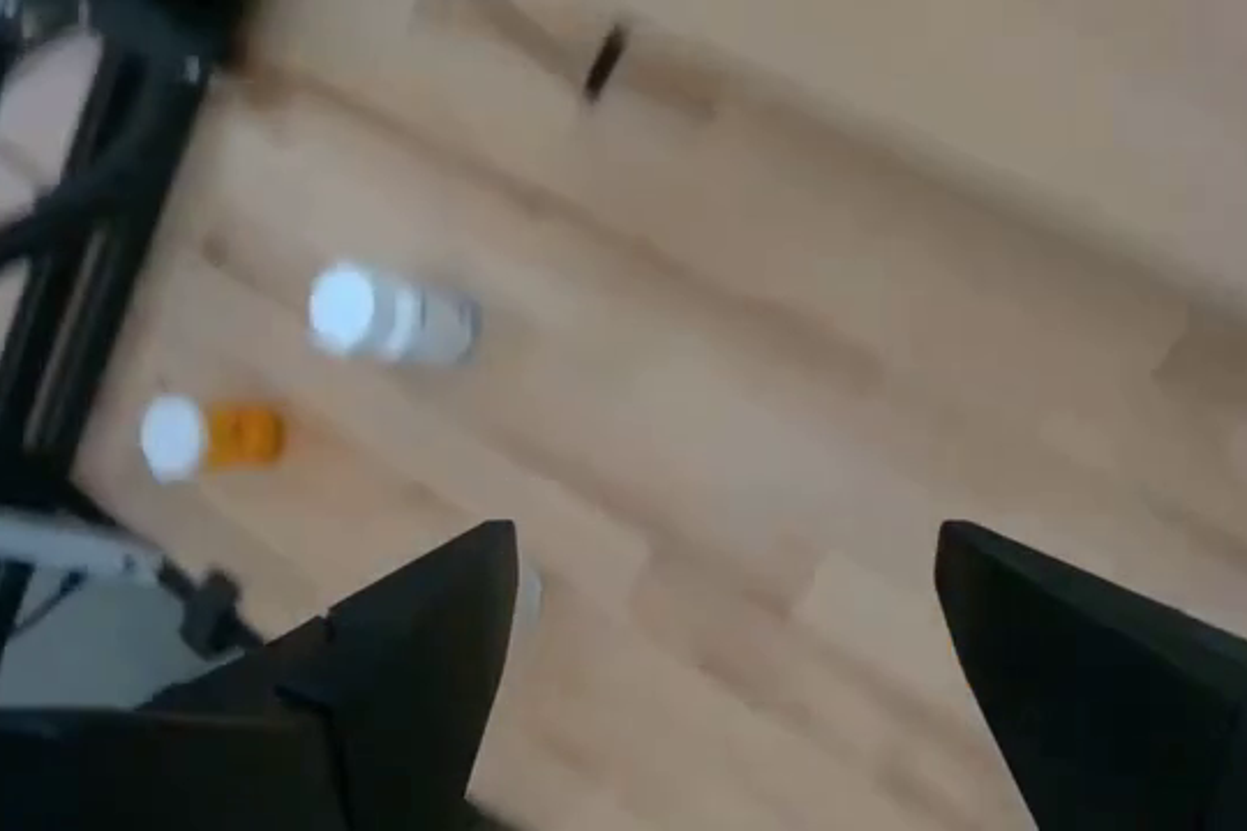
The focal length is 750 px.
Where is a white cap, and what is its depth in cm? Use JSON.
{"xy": [174, 425], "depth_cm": 42.4}
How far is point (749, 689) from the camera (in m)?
0.388
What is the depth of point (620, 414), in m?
0.408
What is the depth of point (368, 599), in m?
0.078
